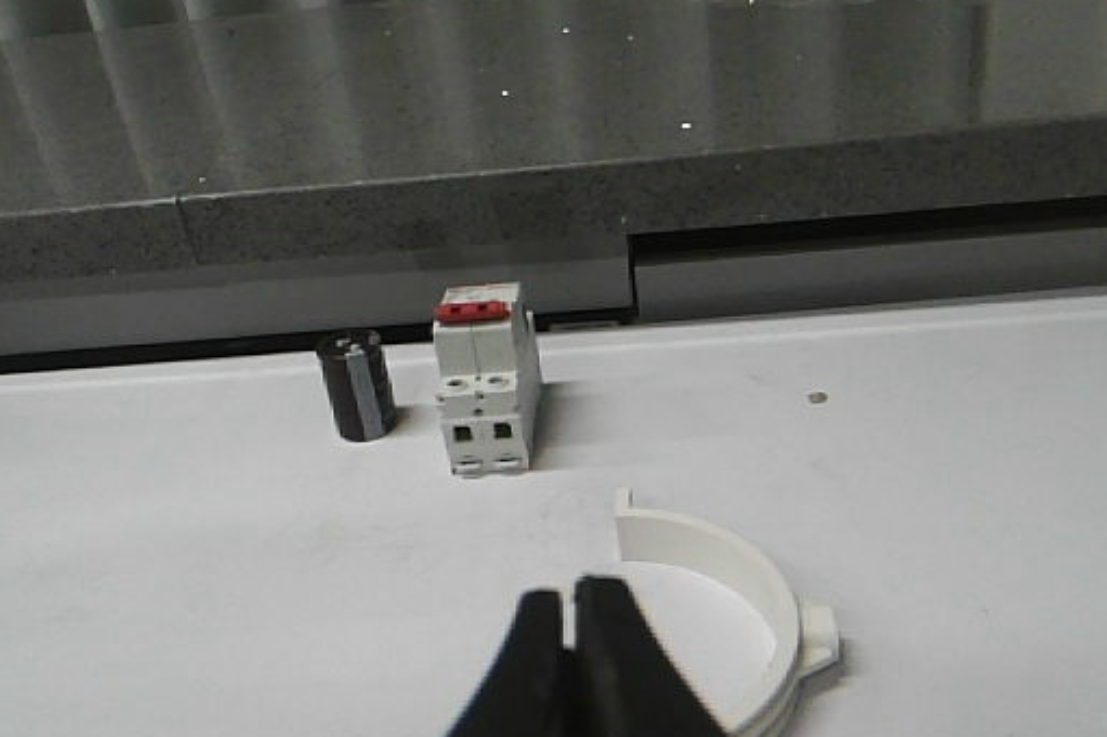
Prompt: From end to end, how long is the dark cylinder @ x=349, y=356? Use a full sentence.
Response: Taking its longest dimension, the dark cylinder @ x=349, y=356 measures about 5.2 centimeters.

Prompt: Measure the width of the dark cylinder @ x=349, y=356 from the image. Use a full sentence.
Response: Side to side, the width of the dark cylinder @ x=349, y=356 is about 2.9 centimeters.

